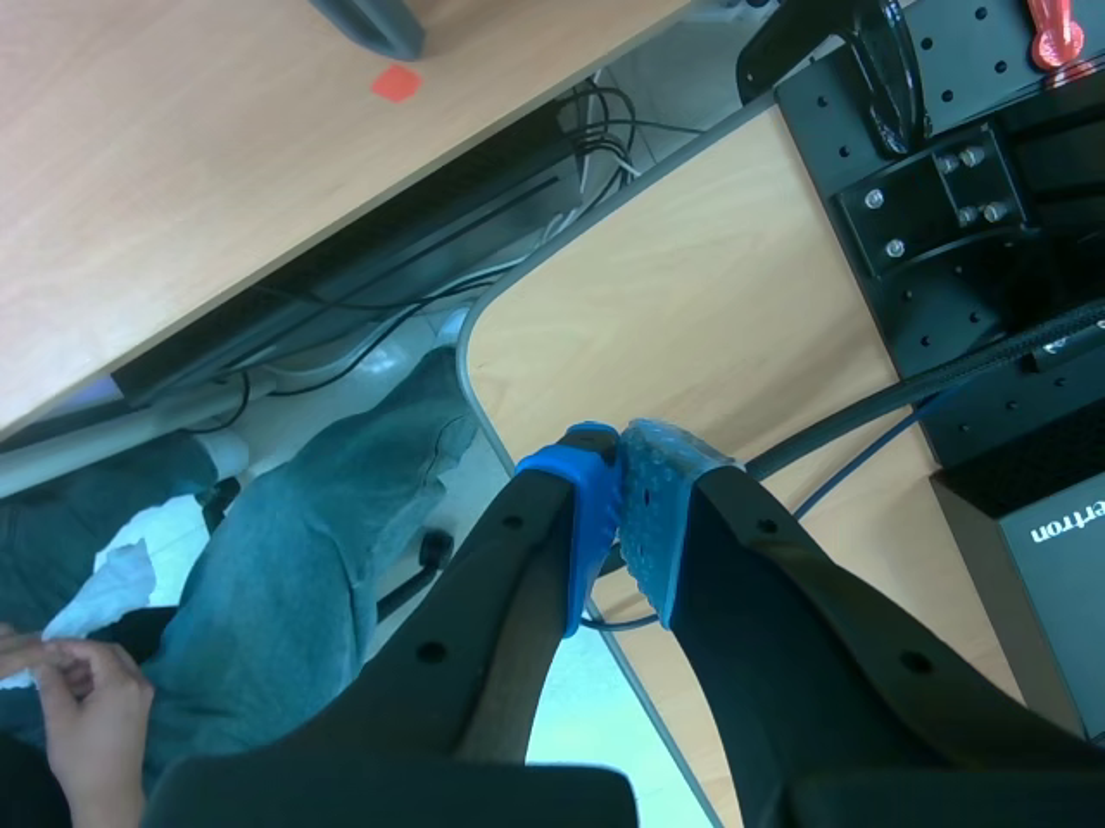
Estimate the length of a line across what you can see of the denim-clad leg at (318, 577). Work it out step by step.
Real span ≈ 19.2 cm
Edge pixels: (220, 527), (375, 606)
Span in pixels = sqrt((375 - 220)^2 + (606 - 527)^2) = 174 px
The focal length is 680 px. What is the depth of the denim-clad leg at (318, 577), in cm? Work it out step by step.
Distance from the camera = focal length * real span / span in pixels = 680 * 19.2 / 174 = 75.0 cm
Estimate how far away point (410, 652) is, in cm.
6.8
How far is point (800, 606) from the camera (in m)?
0.077
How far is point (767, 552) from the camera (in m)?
0.084
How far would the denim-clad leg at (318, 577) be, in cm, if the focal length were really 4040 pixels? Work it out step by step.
Distance from the camera = focal length * real span / span in pixels = 4040 * 19.2 / 174 = 445.8 cm
